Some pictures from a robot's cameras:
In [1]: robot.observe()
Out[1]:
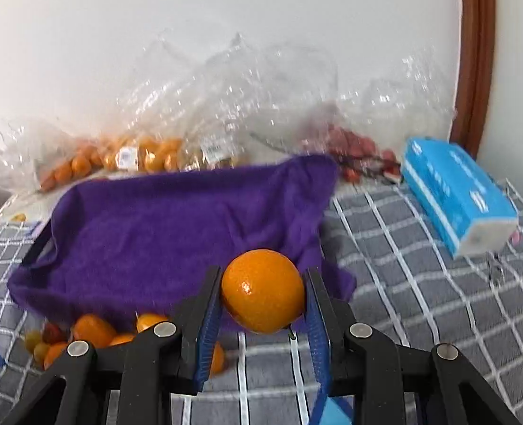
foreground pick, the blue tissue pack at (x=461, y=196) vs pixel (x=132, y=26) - the blue tissue pack at (x=461, y=196)
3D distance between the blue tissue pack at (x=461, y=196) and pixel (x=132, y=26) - 22.1 inches
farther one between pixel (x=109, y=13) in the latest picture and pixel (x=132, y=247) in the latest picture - pixel (x=109, y=13) in the latest picture
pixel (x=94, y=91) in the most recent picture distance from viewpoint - 18.7 inches
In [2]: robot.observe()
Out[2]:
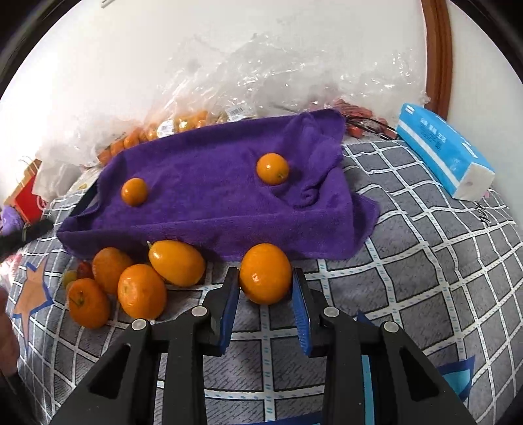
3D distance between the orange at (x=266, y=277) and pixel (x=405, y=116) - 11.8 inches
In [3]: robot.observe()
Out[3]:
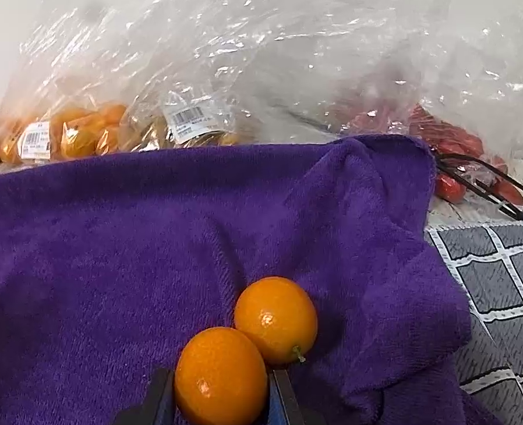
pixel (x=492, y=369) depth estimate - 4.7 inches
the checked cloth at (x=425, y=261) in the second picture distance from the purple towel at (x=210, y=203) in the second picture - 7.7 inches
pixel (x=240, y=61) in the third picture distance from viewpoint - 9.5 inches
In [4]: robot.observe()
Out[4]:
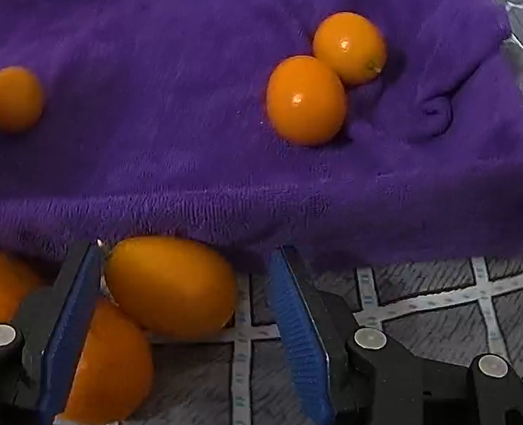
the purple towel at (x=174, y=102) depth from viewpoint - 7.5 inches
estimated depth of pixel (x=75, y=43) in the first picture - 16.2 inches
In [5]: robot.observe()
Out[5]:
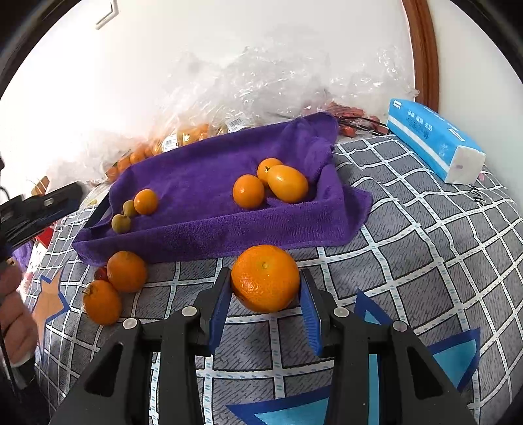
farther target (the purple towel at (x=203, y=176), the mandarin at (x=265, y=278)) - the purple towel
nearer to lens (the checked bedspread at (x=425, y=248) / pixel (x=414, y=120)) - the checked bedspread at (x=425, y=248)
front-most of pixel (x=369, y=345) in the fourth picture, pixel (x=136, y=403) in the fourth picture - pixel (x=369, y=345) in the fourth picture
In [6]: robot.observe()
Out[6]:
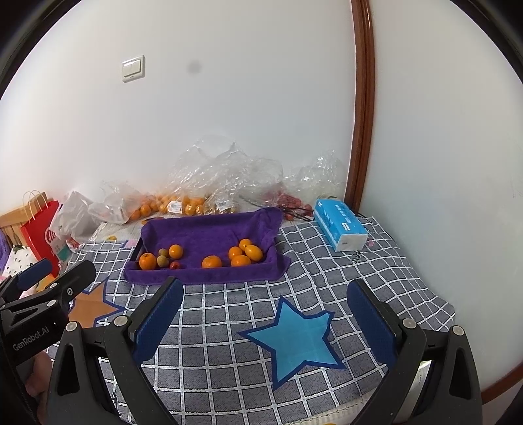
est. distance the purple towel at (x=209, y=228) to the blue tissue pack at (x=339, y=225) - 13.4 inches
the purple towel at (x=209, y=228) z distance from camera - 21.2 inches
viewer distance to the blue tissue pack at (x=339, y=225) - 17.9 inches
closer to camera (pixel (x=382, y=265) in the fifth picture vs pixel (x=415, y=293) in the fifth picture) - pixel (x=415, y=293) in the fifth picture
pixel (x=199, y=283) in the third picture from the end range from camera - 4.8 inches
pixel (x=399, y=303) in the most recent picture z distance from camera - 12.4 inches
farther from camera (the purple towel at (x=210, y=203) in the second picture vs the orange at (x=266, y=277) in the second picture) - the purple towel
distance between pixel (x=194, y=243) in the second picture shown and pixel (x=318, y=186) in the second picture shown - 4.6 inches
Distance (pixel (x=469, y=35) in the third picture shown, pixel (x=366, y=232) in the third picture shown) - 13.2 inches
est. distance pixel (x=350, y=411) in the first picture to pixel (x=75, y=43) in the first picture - 26.7 inches
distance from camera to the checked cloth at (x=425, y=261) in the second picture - 4.3 inches
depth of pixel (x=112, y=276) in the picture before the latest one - 5.4 inches
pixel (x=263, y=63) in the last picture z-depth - 19.6 inches
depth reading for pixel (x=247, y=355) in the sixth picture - 10.2 inches
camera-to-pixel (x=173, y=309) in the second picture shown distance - 4.9 inches
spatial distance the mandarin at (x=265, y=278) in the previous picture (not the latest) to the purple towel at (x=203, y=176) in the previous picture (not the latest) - 8.6 inches
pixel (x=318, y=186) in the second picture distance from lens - 6.9 inches
